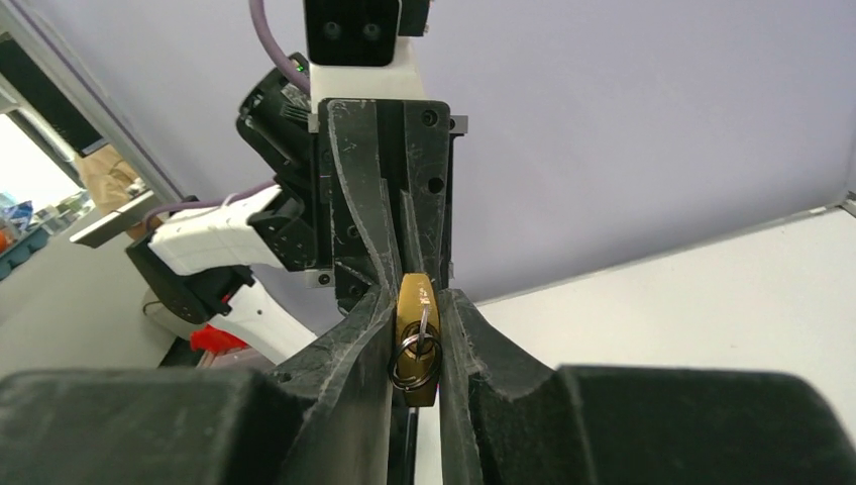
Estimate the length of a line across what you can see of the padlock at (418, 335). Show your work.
Real size ≈ 3.7 cm
Edge pixels: (412, 406), (424, 273)
Size in pixels = √((424 - 412)² + (406 - 273)²) = 134 px
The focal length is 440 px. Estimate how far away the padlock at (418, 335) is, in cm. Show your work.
Distance = focal length × real size / size in pixels = 440 × 3.7 / 134 = 12.1 cm
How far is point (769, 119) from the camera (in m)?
0.63
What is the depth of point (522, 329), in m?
0.73
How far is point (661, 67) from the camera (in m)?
0.60
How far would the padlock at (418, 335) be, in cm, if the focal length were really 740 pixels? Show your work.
Distance = focal length × real size / size in pixels = 740 × 3.7 / 134 = 20.4 cm
